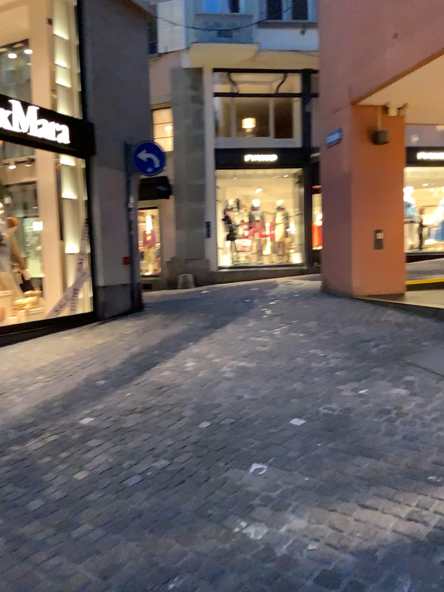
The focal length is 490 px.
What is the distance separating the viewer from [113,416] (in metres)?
3.57

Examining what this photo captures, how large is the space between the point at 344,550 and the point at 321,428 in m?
1.17

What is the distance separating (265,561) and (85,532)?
844mm

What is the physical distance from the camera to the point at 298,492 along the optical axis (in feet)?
7.57

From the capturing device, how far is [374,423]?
9.82ft

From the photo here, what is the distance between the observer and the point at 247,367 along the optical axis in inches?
176

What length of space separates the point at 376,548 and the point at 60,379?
3502 millimetres

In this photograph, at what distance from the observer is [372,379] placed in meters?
3.83

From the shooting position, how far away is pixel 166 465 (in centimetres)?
273

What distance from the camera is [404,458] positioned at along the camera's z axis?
8.28ft

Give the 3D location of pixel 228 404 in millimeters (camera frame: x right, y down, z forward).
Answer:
(58, 838, 3566)

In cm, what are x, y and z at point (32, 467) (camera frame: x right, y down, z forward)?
(-111, 105, 289)

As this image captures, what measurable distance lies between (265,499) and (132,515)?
62 cm

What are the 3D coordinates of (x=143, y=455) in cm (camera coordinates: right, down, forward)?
(-46, 98, 288)

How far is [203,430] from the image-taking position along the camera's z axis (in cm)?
315

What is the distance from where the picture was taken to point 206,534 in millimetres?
2068
